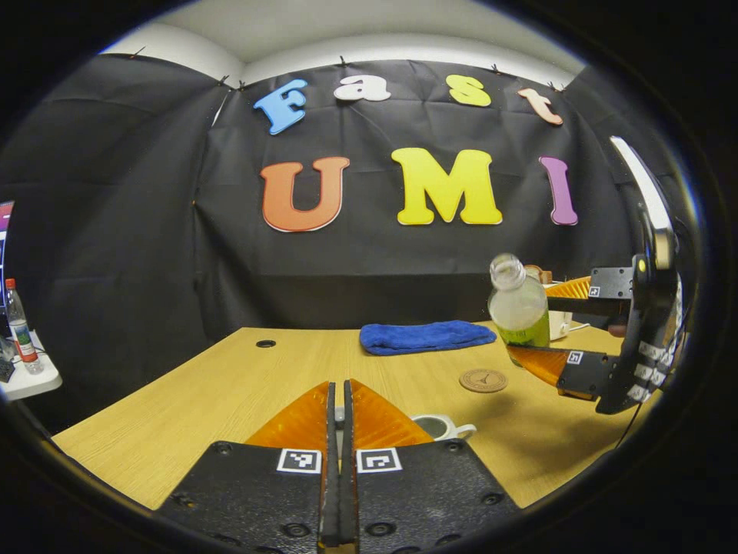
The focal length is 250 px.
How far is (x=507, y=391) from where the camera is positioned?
310mm

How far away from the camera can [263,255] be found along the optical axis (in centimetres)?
71.6

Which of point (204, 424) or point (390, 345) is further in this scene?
point (390, 345)

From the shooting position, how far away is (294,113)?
72.7cm

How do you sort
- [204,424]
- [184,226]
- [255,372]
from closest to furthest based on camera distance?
[204,424], [255,372], [184,226]

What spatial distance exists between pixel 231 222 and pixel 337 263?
1.309ft

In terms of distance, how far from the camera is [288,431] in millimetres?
81

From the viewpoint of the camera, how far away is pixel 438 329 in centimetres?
60.3

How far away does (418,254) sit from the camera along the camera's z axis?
695mm

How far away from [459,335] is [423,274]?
227 millimetres

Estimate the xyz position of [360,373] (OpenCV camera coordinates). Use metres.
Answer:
(-0.011, 0.204, 0.425)

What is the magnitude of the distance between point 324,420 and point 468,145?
89.7cm

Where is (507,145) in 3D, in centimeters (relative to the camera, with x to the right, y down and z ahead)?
(51.7, -52.8, 65.9)

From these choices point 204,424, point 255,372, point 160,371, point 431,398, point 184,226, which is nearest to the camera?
point 204,424

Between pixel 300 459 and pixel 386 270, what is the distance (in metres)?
0.65

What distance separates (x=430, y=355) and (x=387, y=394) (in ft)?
0.62

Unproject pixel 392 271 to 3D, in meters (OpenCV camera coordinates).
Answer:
(0.067, -0.016, 0.694)

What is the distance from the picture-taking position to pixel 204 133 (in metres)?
0.67

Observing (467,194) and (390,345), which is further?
(467,194)

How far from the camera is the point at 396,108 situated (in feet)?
2.29

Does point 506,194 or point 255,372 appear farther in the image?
point 506,194

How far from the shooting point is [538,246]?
66.8 centimetres

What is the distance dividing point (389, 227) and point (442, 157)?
0.33 meters
